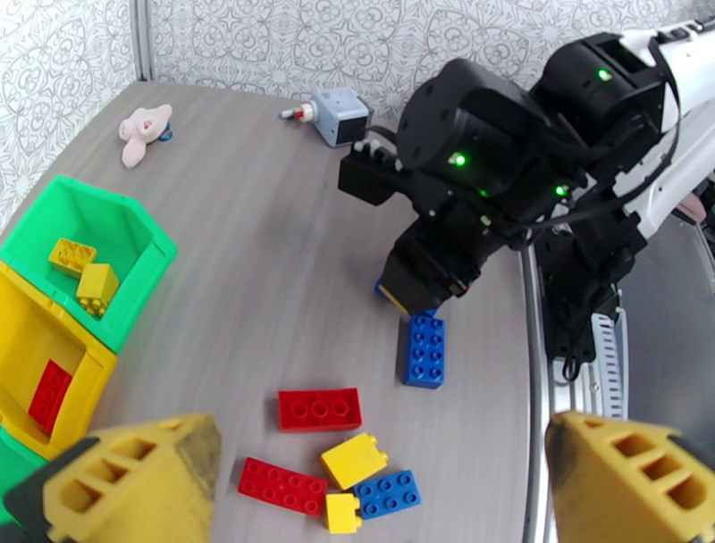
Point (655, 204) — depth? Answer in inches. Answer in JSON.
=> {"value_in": 10.5}
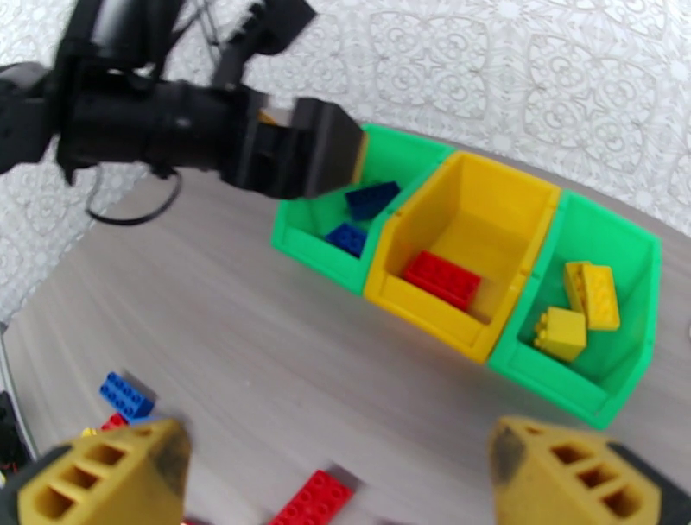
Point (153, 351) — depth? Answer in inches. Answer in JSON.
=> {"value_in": 13.5}
